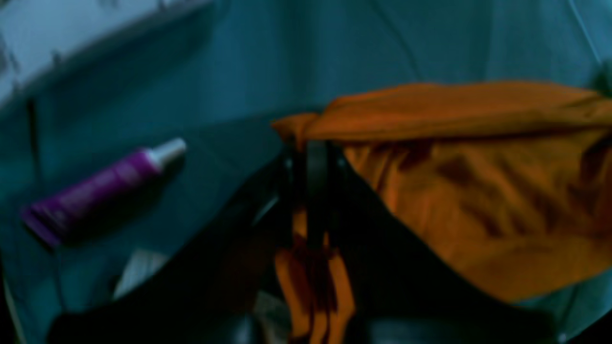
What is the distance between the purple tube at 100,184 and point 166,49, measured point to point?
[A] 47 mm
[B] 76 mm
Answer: B
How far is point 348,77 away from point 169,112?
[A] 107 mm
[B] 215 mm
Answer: A
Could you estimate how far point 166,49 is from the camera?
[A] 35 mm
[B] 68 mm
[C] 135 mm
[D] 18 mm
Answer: C
